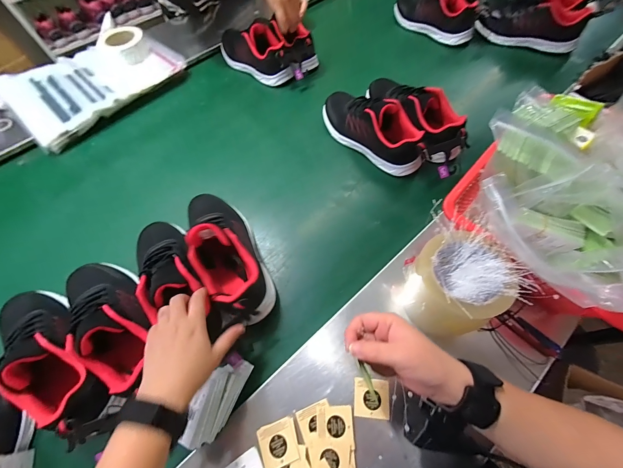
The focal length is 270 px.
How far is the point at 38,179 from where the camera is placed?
605 millimetres

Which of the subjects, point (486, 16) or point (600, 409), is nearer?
point (600, 409)

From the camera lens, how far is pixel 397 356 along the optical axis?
25.4cm

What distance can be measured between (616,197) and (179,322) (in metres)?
0.503

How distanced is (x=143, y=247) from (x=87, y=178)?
0.955ft

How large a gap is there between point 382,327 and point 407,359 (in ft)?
0.126

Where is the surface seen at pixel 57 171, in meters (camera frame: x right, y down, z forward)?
(-0.575, -0.140, 0.616)

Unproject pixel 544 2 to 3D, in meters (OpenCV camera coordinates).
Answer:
(0.554, -0.550, 0.648)

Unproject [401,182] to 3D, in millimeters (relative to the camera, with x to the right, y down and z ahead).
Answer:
(184, -105, 556)

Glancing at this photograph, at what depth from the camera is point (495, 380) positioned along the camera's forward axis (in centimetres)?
25.4

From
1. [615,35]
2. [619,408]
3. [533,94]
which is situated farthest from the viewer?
[615,35]

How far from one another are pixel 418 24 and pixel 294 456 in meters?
0.998

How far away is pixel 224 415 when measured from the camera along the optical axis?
35.5 centimetres

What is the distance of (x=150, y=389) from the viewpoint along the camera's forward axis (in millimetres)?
267

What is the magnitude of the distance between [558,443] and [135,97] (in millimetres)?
948

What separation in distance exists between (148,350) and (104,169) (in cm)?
50.6

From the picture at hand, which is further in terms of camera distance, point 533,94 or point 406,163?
point 406,163

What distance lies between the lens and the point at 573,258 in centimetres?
29.5

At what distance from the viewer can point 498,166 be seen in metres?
0.360

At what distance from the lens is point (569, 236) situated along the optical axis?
12.93 inches

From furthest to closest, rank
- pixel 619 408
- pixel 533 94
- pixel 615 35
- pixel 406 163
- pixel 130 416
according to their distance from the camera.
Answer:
pixel 615 35 → pixel 619 408 → pixel 406 163 → pixel 533 94 → pixel 130 416

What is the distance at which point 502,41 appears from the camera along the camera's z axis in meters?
0.707

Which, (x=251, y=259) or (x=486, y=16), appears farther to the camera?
(x=486, y=16)
